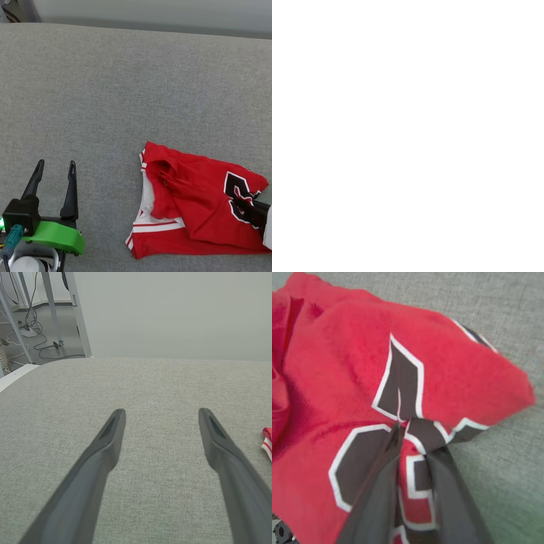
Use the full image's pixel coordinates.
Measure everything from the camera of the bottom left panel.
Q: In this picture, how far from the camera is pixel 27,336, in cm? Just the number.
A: 178.0
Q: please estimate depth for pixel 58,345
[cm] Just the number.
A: 155.3
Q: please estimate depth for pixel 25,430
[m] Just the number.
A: 0.268
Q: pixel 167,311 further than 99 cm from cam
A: No.
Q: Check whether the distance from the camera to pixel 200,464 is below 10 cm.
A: No.
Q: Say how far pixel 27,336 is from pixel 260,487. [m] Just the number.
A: 2.143
